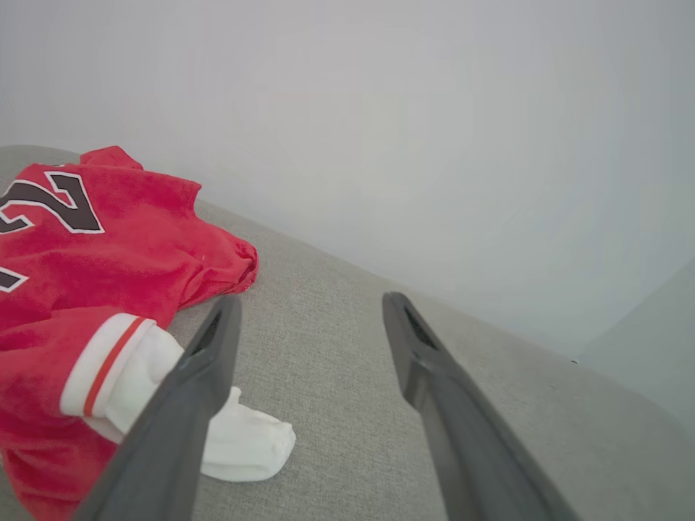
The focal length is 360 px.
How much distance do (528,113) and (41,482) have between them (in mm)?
620

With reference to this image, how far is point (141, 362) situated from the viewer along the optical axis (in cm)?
15.7

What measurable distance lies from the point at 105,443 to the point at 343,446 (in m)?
0.142

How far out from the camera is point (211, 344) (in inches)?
3.26

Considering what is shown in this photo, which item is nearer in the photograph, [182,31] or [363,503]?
[363,503]

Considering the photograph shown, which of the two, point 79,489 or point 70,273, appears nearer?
point 79,489

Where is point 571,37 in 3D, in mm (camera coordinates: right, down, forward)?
(293, -292, 471)

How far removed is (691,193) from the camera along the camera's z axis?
0.608 metres

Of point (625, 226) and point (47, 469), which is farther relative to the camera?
point (625, 226)

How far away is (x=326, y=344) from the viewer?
0.302 meters

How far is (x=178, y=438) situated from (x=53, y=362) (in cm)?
11.2

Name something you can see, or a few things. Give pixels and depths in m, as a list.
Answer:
- garment [40, 289]: 0.171 m

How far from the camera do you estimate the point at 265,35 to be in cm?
43.5

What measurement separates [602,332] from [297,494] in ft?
2.546

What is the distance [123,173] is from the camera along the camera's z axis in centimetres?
28.5

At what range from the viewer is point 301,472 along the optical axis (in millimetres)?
213

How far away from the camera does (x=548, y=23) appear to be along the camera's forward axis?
0.460 m

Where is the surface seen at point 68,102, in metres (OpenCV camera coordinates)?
(-0.408, -0.233, 0.469)
